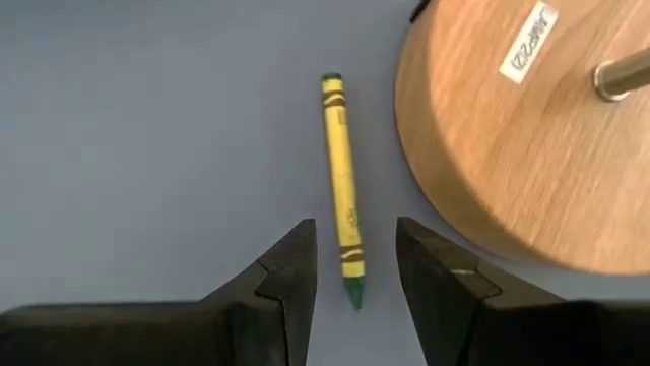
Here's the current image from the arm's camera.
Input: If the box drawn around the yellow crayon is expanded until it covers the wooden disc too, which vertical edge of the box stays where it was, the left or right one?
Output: left
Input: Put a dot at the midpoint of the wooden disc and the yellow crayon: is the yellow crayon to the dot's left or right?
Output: left
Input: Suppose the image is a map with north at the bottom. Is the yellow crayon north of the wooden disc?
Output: yes
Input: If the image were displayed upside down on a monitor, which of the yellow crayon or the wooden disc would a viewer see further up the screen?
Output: the yellow crayon
